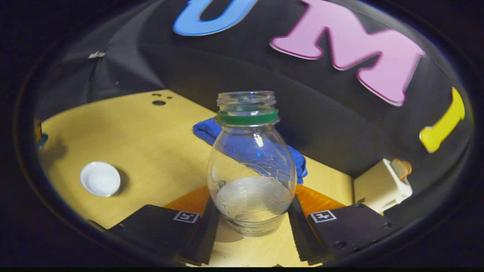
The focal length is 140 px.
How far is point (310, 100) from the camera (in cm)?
31.5
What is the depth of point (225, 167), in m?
0.087
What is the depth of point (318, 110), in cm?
32.2
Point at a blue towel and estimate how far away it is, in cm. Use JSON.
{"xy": [206, 128], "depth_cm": 36.5}
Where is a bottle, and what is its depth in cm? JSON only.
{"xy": [251, 166], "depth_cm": 8.5}
